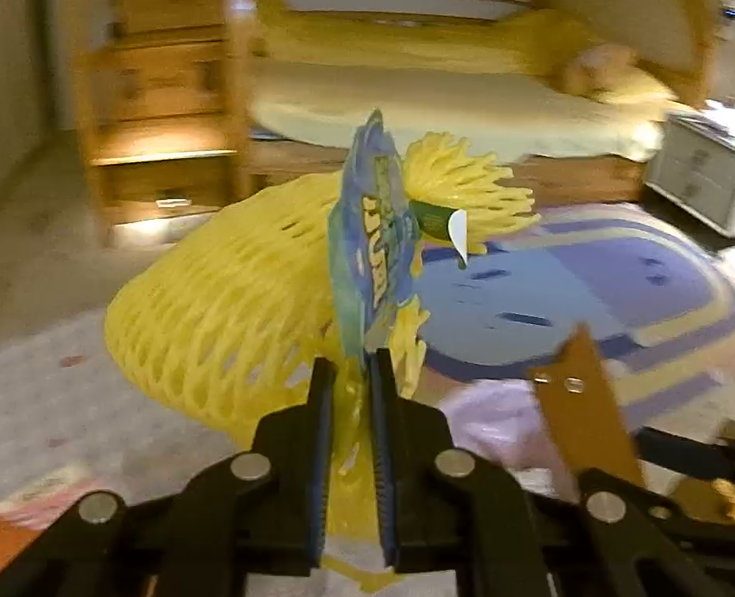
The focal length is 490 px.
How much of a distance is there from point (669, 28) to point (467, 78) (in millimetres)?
1064

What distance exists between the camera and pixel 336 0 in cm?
229.4

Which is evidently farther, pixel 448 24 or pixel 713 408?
pixel 448 24

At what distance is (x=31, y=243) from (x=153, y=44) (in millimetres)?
780

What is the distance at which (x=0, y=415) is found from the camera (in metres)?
0.330

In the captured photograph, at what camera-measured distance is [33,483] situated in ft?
0.935

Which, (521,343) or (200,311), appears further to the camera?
(521,343)

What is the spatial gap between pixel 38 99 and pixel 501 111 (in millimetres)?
2159

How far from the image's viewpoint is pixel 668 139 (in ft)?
5.036

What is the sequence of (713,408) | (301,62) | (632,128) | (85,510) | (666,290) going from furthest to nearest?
(301,62), (632,128), (666,290), (713,408), (85,510)

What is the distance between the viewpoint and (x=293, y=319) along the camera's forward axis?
0.138 m

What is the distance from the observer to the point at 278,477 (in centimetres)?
7.7

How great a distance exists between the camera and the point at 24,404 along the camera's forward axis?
0.346 meters

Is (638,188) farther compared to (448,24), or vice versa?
(448,24)

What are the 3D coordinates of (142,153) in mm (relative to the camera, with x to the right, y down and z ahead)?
(-643, -407, 1240)

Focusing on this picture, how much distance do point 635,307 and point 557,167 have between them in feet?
1.990

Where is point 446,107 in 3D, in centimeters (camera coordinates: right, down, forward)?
(25.5, -60.0, 144.3)

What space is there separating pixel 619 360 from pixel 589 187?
0.873 m

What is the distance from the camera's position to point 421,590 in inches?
10.37

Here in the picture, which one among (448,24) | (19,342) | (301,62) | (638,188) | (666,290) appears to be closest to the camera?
(19,342)

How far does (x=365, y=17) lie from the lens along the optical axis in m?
2.394

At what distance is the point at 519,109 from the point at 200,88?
110.8cm

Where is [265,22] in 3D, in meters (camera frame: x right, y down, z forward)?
(-0.430, -1.168, 1.803)
